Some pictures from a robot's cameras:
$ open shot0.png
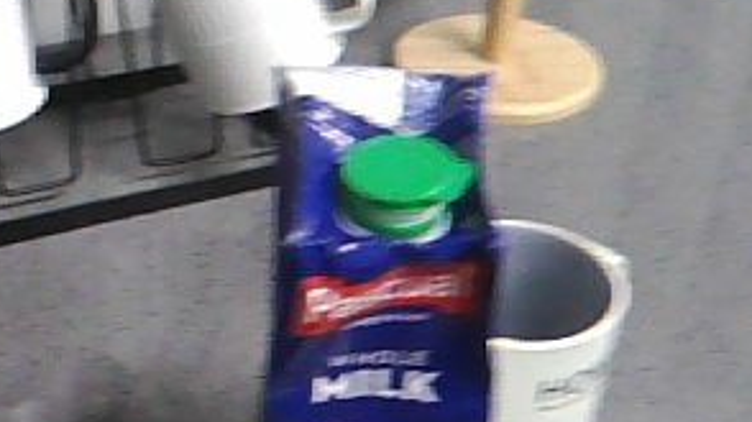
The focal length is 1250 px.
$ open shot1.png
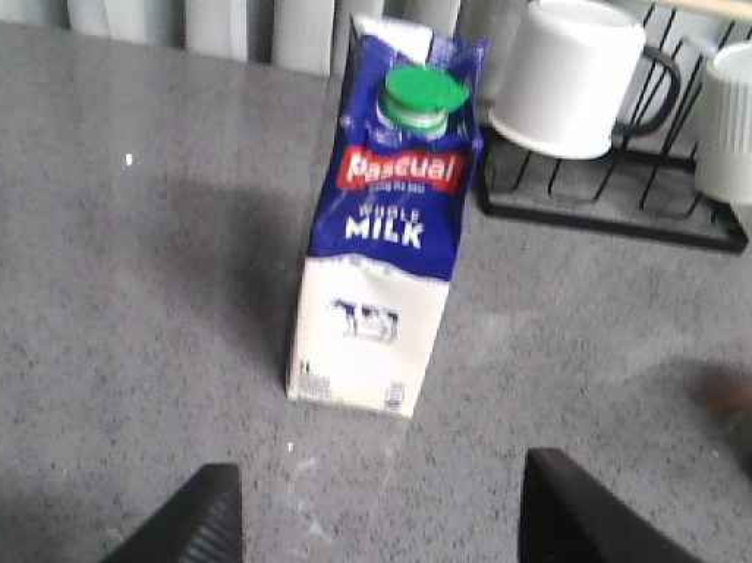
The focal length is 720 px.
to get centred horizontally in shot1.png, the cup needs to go left.
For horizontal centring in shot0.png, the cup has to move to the right.
